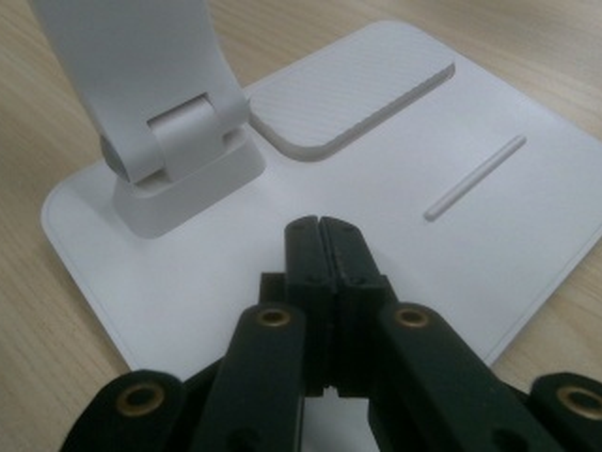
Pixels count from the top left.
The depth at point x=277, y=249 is 0.118m.
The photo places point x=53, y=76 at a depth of 0.180m.
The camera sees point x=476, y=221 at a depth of 0.130m.
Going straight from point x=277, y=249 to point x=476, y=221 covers 0.064m.
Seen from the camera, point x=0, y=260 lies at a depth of 0.127m.
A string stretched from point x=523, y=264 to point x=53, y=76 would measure 0.204m.
